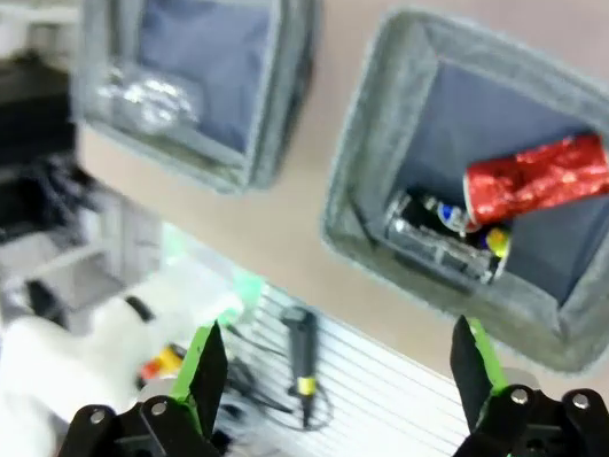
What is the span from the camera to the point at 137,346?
57.0 centimetres

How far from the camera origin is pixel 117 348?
539 millimetres

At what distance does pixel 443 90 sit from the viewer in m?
0.350

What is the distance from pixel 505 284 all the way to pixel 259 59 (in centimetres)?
34.0

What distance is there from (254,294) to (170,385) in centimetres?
61.4

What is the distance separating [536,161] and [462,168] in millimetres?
76

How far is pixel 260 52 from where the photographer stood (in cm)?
42.0

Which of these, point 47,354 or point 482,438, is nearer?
point 482,438

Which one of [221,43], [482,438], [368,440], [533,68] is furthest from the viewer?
[368,440]

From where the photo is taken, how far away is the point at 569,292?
34.5 cm

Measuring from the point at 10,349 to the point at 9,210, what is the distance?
2105 millimetres

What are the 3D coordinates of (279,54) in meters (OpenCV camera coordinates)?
(-0.022, -0.154, 0.353)

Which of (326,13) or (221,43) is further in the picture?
(221,43)

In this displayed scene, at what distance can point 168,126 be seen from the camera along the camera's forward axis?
1.645 ft

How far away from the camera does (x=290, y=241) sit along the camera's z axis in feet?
1.606

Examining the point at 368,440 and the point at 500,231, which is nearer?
the point at 500,231

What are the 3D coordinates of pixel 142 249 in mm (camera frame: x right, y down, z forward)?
(-822, 109, 2043)

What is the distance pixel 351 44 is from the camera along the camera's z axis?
1.249 feet

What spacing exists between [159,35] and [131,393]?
0.479 meters

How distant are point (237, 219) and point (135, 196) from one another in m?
0.195

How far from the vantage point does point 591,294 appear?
32.8 centimetres

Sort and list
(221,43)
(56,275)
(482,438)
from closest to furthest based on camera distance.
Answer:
(482,438) < (221,43) < (56,275)

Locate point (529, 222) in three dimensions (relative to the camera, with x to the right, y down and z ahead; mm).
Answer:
(205, -5, 349)
